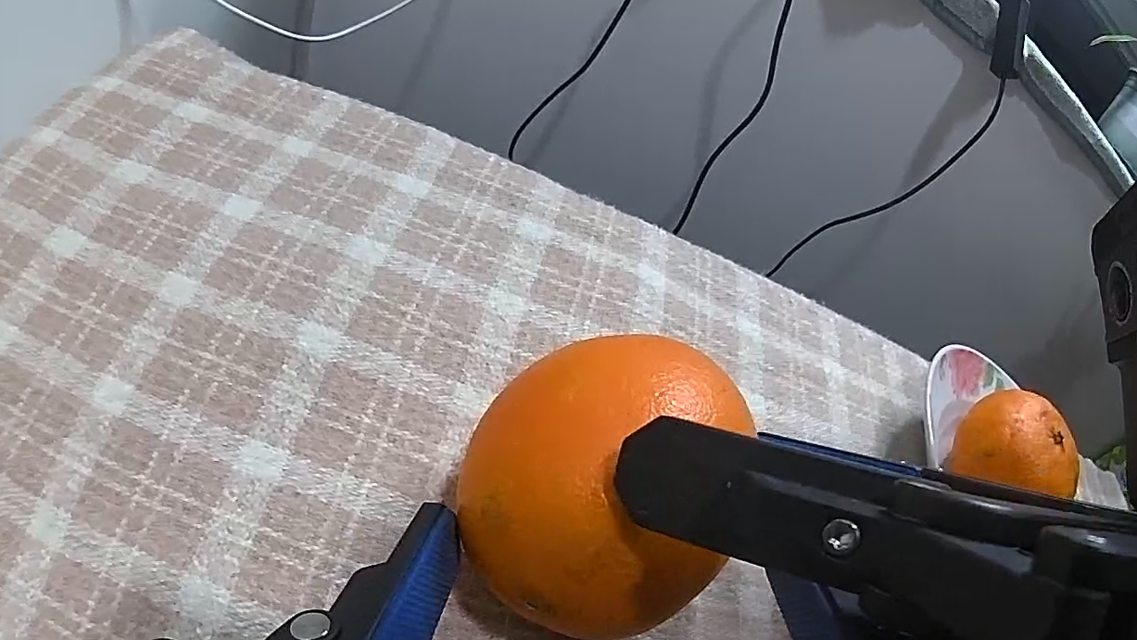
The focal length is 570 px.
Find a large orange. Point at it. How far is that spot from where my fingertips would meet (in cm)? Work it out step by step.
Where the fingertips would meet: pixel (614, 513), depth ≈ 13.1 cm
Large orange: pixel (550, 536), depth ≈ 9.8 cm
Ahead = object depth − fingertip depth = 9.8 − 13.1 = -3.3 cm
Right of the fingertips ≈ -1.1 cm
Down from the fingertips ≈ -0.4 cm
Distance = √(ahead² + right² + down²) = √((-3.3)² + (-1.1)² + (-0.4)²) = 3.5 cm
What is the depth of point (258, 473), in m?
0.116
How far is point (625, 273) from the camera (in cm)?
21.3
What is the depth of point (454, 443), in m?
0.146
